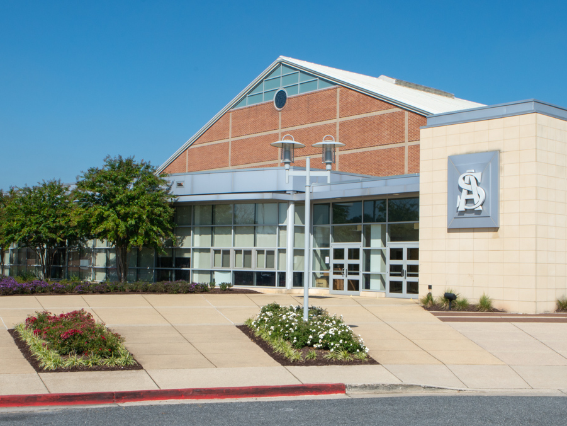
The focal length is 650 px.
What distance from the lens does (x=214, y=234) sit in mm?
27694

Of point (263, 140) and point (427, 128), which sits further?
point (263, 140)

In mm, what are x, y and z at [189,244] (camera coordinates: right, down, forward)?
(-4146, 1395, 28406)

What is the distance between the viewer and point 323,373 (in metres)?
11.5

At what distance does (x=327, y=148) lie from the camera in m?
17.7

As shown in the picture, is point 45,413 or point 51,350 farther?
point 51,350

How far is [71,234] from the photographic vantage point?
3062 centimetres

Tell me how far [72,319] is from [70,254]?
2240 centimetres

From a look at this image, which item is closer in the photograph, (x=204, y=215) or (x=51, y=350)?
(x=51, y=350)

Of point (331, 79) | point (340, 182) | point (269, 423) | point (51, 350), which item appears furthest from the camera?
point (331, 79)

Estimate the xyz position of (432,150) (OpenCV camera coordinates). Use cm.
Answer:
(482, -201, 2095)

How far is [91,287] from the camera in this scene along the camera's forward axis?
23.1 meters

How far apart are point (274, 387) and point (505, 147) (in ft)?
40.1

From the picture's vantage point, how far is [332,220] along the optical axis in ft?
84.7

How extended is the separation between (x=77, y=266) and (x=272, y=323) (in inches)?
841

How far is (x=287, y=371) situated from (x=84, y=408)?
3812 millimetres

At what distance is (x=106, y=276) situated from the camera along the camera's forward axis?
103 ft

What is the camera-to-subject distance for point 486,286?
19.4 metres

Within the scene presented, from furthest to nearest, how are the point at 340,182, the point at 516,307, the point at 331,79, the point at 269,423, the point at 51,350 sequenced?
1. the point at 331,79
2. the point at 340,182
3. the point at 516,307
4. the point at 51,350
5. the point at 269,423

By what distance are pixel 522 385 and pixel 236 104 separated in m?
35.5

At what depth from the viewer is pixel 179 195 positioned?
28.7 metres

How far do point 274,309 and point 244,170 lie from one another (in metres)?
11.6

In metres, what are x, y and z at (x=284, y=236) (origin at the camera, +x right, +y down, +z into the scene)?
(0.05, 0.93, 26.03)
